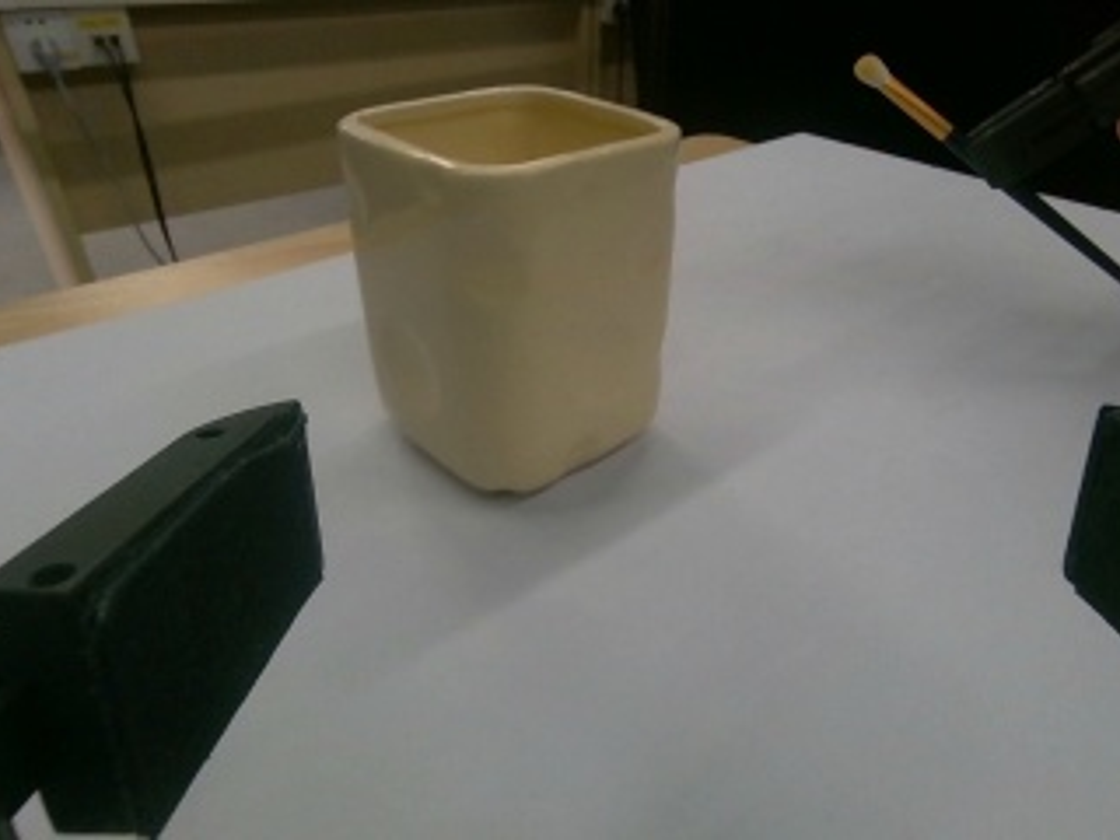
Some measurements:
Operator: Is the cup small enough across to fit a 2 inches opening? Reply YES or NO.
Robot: NO
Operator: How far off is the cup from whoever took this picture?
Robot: 8.0 inches
